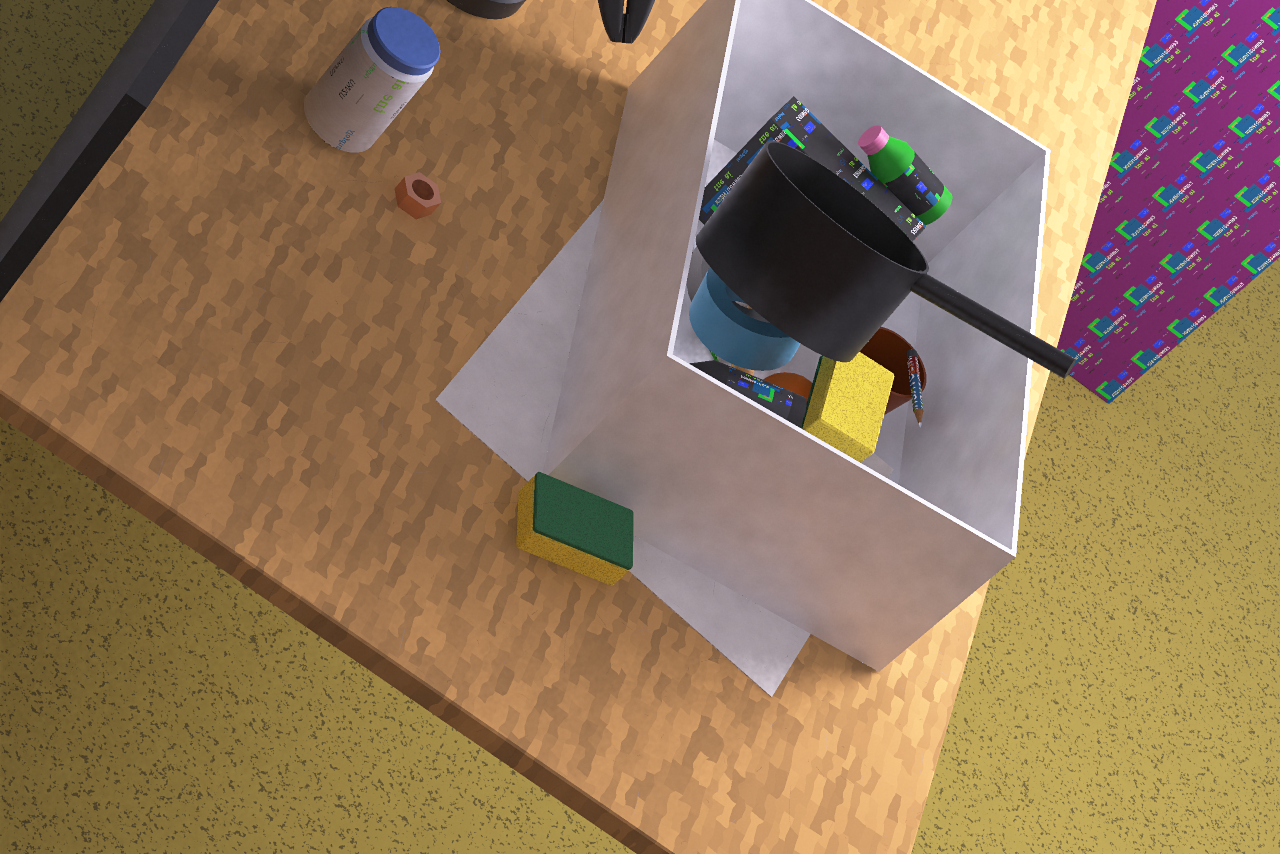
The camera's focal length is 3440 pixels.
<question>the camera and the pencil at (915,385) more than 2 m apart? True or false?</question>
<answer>true</answer>
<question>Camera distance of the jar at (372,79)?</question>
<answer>3.30 m</answer>
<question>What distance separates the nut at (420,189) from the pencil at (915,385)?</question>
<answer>0.55 m</answer>
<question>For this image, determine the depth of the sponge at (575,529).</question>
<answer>3.21 m</answer>
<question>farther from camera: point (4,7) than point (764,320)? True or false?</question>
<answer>true</answer>
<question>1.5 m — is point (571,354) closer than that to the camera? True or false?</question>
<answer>false</answer>
